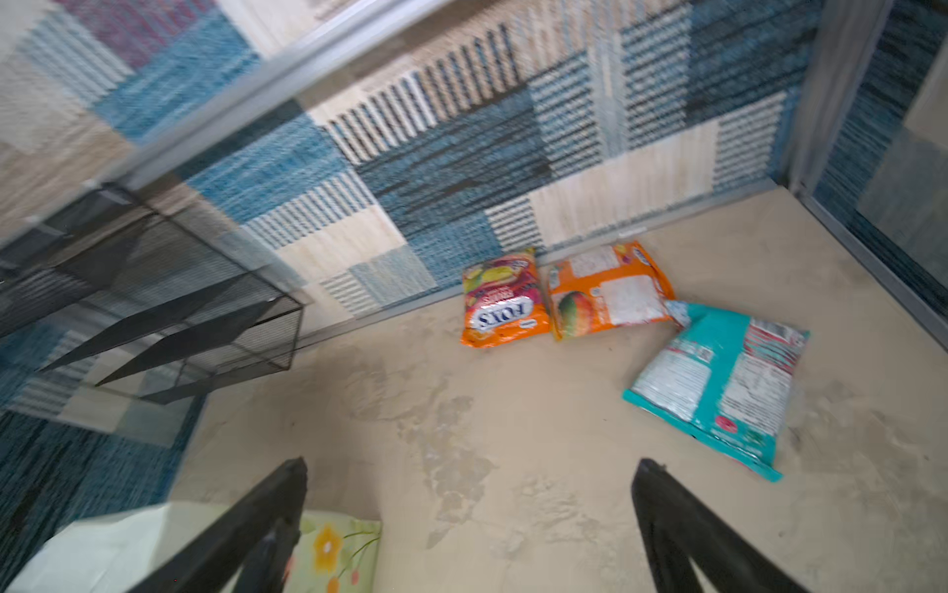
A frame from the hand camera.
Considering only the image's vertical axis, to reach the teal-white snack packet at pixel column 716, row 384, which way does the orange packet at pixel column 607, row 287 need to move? Down.
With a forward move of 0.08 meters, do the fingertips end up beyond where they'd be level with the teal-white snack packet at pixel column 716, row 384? No.
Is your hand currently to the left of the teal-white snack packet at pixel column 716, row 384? Yes.
